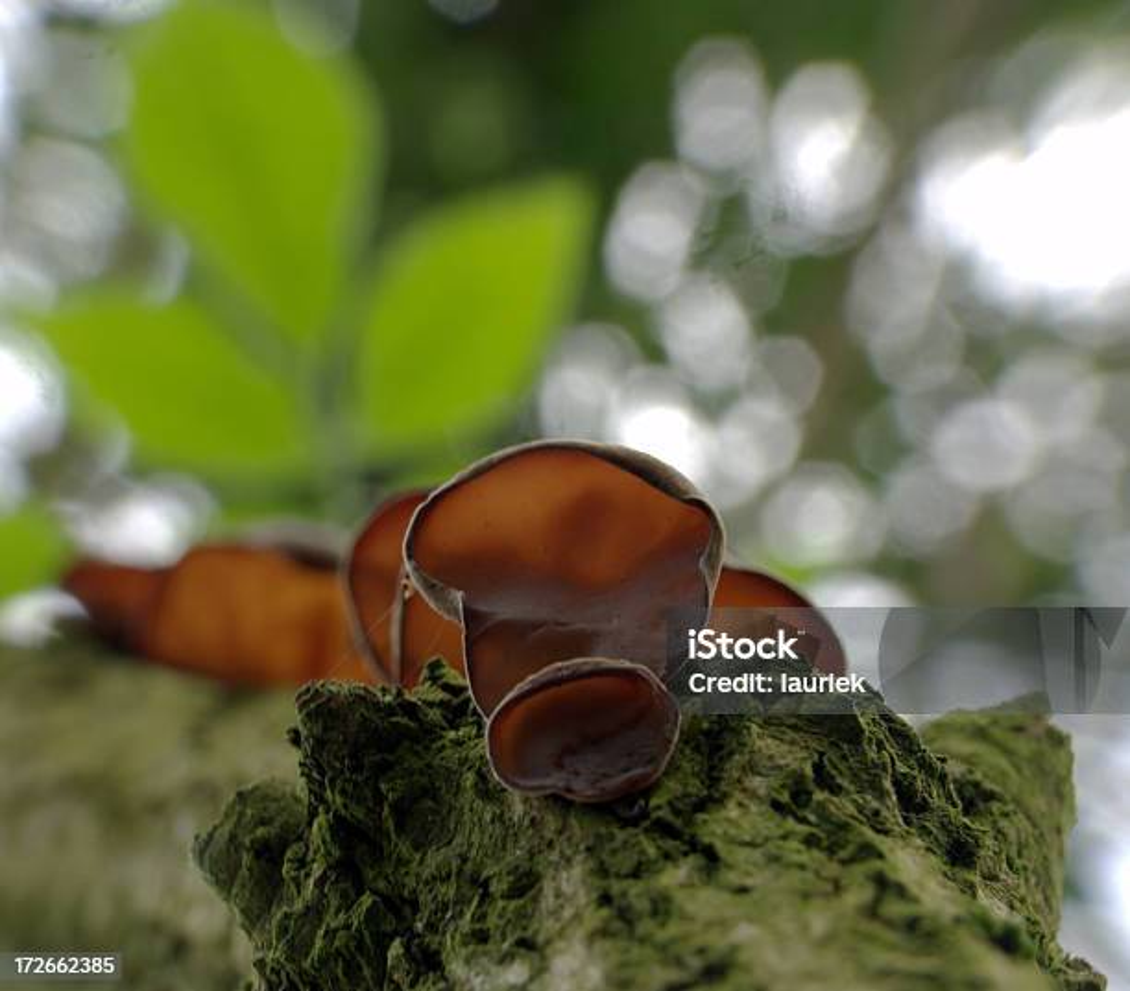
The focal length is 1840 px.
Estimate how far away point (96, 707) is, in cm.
34.7
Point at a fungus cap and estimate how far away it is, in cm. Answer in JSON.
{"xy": [564, 560], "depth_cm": 21.0}
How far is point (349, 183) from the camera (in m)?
0.348
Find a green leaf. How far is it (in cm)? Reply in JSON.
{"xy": [180, 386], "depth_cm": 36.2}
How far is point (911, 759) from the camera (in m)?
0.208
